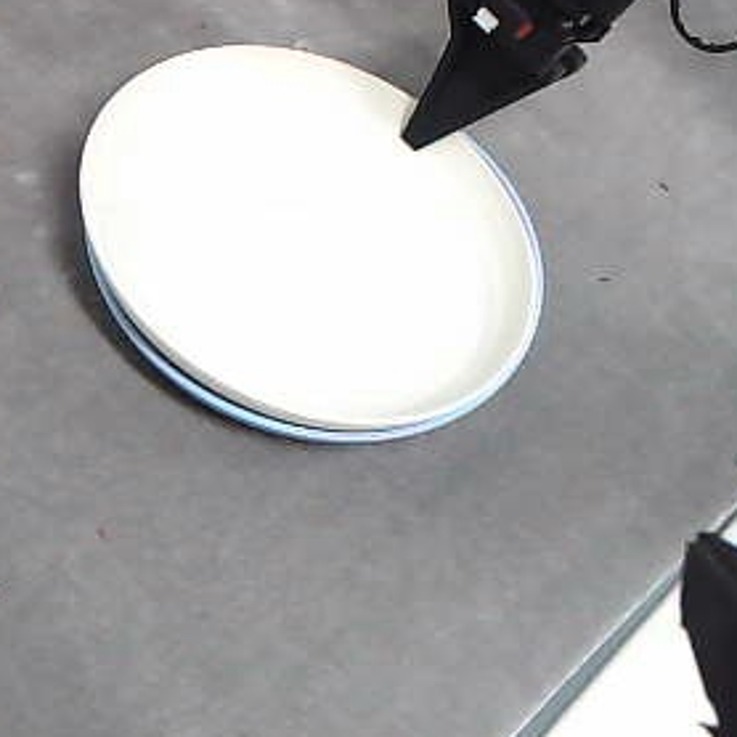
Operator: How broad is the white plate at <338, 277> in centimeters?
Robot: That'd be about 20.5 centimetres.
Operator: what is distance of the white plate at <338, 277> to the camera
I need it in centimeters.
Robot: About 52.4 centimetres.
